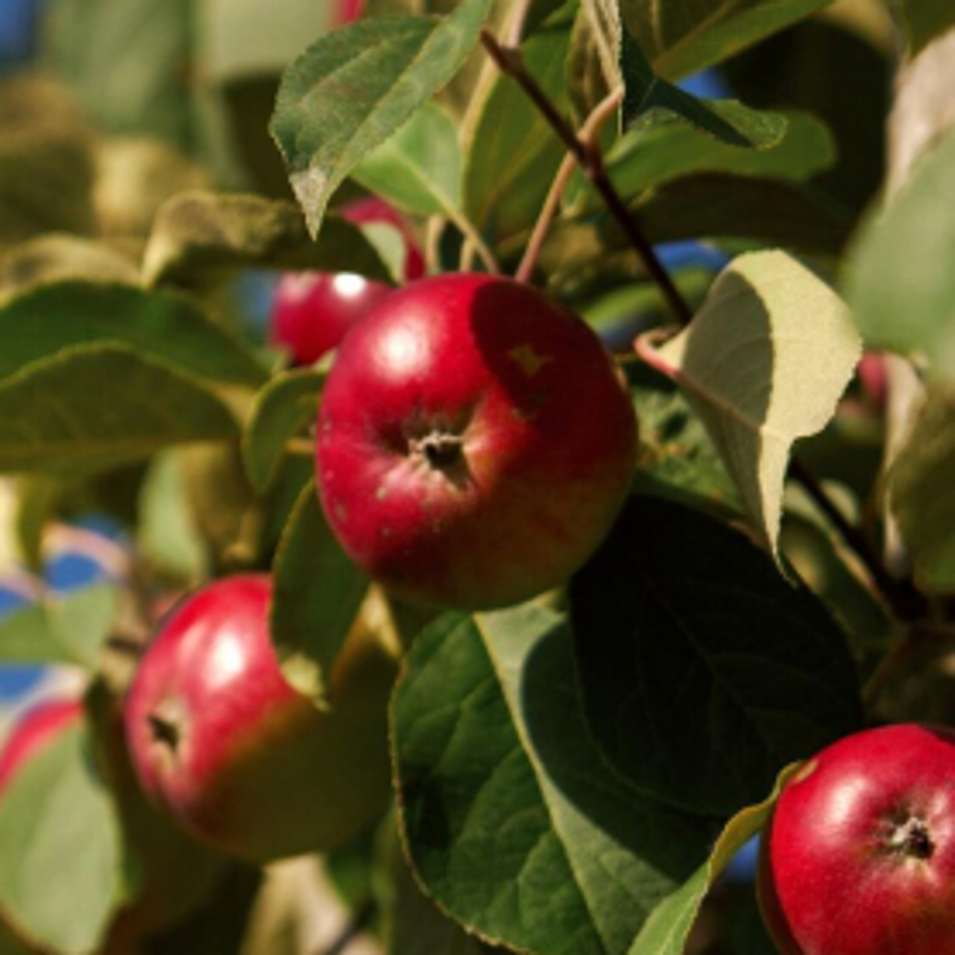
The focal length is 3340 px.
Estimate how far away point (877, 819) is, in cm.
53.7
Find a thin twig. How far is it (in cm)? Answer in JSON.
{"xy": [592, 170], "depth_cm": 59.0}
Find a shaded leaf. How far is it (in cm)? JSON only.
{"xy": [527, 798], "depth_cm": 59.7}
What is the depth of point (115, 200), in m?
0.830
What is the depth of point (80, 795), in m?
0.738
